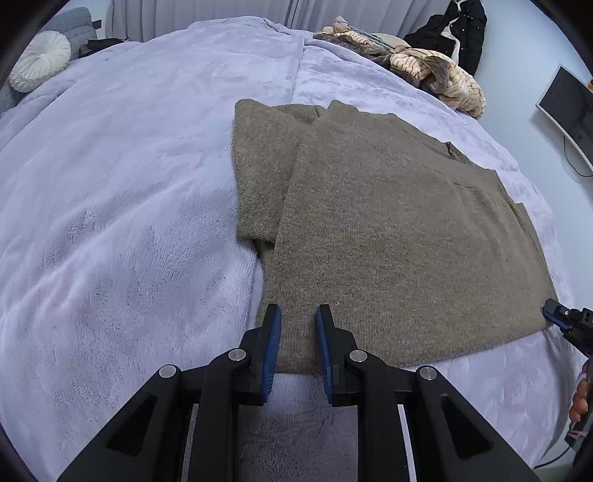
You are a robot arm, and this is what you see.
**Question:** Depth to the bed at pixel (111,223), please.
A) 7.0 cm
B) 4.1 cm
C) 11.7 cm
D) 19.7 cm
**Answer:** C

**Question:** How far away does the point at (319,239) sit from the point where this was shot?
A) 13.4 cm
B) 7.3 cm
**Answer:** A

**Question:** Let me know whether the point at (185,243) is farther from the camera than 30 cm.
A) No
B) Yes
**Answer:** A

